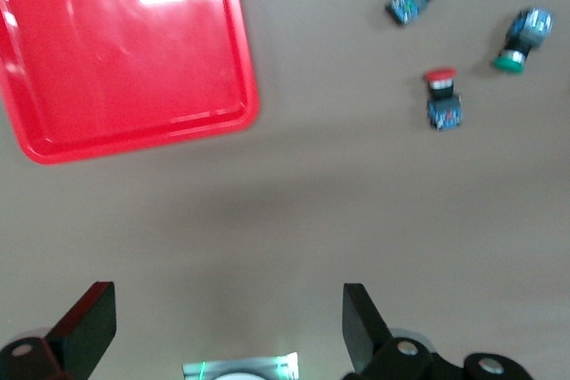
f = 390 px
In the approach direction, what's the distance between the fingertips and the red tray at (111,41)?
The forward offset of the red tray at (111,41) from the gripper's fingertips along the gripper's pointing direction is 36.7 cm.
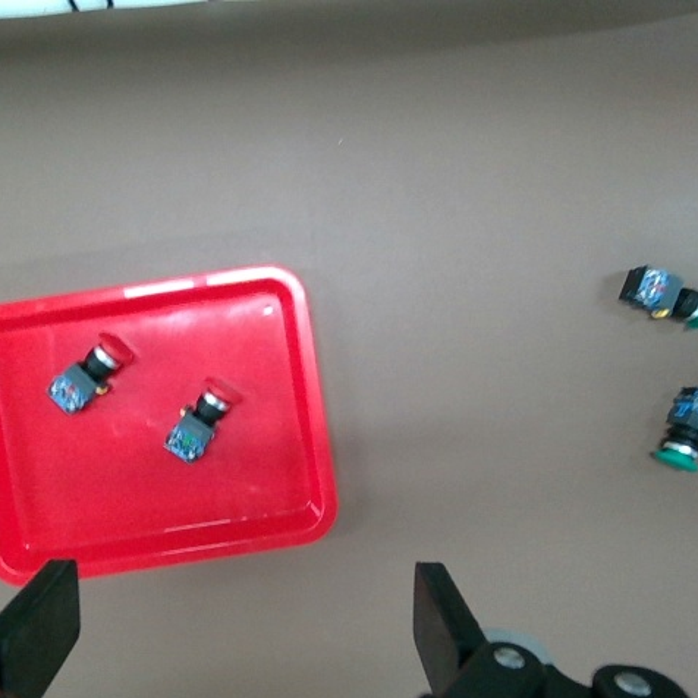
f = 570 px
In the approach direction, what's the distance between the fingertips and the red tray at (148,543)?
The forward offset of the red tray at (148,543) from the gripper's fingertips along the gripper's pointing direction is 37.3 cm.
